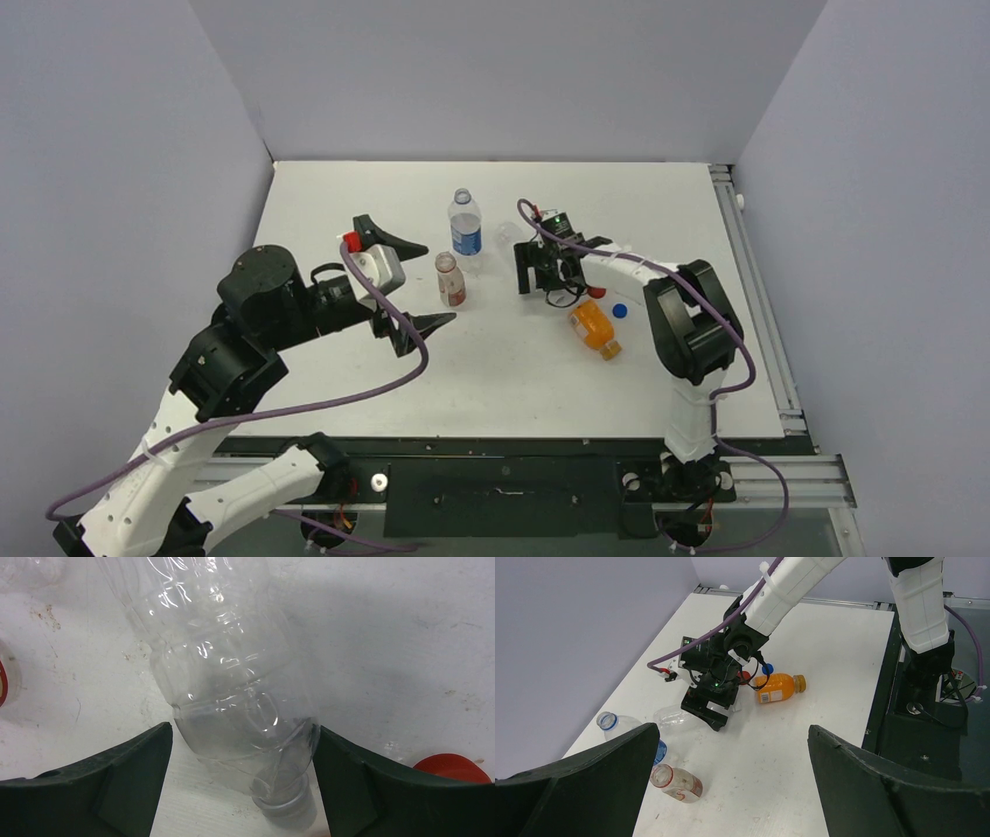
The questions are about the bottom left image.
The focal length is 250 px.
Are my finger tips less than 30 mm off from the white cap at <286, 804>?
No.

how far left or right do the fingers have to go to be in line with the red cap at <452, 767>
11.9 cm to the right.

